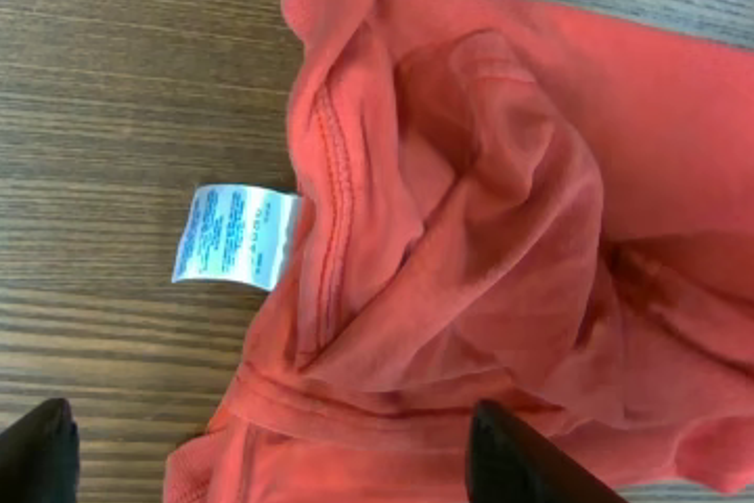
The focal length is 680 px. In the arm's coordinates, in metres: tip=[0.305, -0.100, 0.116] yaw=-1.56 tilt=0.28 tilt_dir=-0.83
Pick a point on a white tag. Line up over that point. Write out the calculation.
White tag: pixel (241, 219)
Spot straight below the gripper: (189, 193)
Offset right in the picture ≈ 0.017 m
Offset up in the picture ≈ -0.008 m
Picture right, in the arm's axes = (cos(yaw), sin(yaw)) = (cos(-1.56), sin(-1.56)) = (0.011, -1.000)
Picture up, in the arm's axes = (-sin(yaw), cos(yaw)) = (1.000, 0.011)
Move = offset right × picture right + offset up × picture up = 0.017 × (0.011, -1.000) + (-0.008) × (1.000, 0.011) = (-0.008, -0.017) m
Goal = tip + move = (0.305, -0.100) + (-0.008, -0.017) = (0.297, -0.117) m
Distance to move = √((-0.008)² + (-0.017)²) = 0.019 m
Lined up before the move (within 0.02 m)? 0.019 < 0.02, so yes
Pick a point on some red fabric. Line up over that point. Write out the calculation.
Red fabric: pixel (595, 250)
Spot straight below the gripper: (189, 193)
Offset right in the picture ≈ 0.133 m
Offset up in the picture ≈ -0.019 m
Picture right, in the arm's axes = (cos(yaw), sin(yaw)) = (cos(-1.56), sin(-1.56)) = (0.011, -1.000)
Picture up, in the arm's axes = (-sin(yaw), cos(yaw)) = (1.000, 0.011)
Move = offset right × picture right + offset up × picture up = 0.133 × (0.011, -1.000) + (-0.019) × (1.000, 0.011) = (-0.018, -0.133) m
Goal = tip + move = (0.305, -0.100) + (-0.018, -0.133) = (0.287, -0.233) m
Distance to move = √((-0.018)² + (-0.133)²) = 0.134 m
Lined up before the move (within 0.02 m)? 0.134 ≥ 0.02, so no
